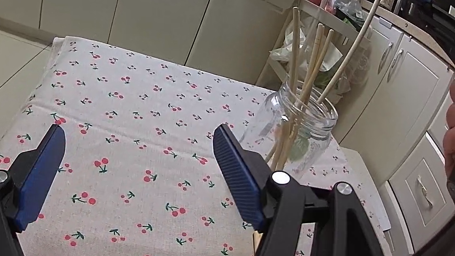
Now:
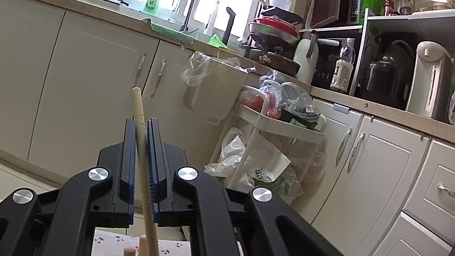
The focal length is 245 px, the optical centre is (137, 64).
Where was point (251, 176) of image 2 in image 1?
[310, 63]
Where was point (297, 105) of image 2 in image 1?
[349, 9]
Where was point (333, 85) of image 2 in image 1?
[380, 1]
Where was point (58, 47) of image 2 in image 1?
out of view
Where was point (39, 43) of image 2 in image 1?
out of view
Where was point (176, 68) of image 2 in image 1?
out of view
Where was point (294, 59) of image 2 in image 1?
out of view
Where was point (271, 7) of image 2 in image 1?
out of view
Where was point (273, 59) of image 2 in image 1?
out of view
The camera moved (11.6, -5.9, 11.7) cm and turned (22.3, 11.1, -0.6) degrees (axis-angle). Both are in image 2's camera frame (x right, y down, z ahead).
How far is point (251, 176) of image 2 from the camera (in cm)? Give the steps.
Same point in image 1: (310, 63)
Lens distortion: too large to triangulate
Depth ≈ 66.9 cm
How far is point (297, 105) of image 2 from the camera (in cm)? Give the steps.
Same point in image 1: (349, 9)
Lens distortion: too large to triangulate
Depth ≈ 71.8 cm
